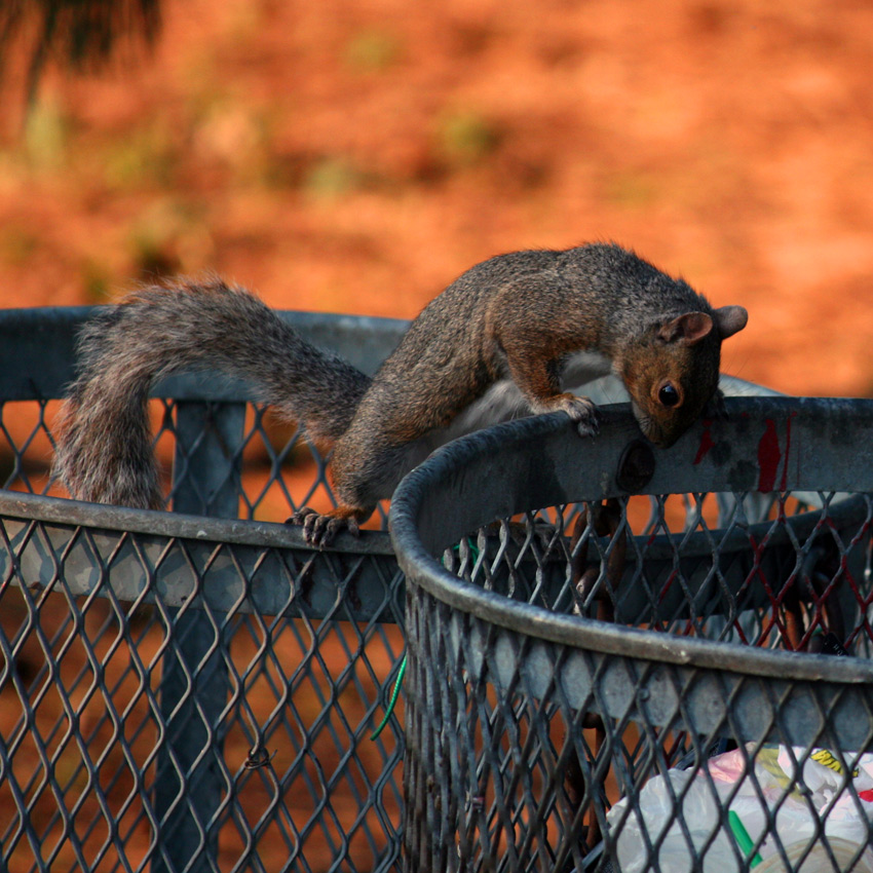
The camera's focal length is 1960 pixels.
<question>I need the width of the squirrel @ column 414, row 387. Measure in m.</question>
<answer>0.081</answer>
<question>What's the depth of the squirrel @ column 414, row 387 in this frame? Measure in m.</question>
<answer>1.058</answer>
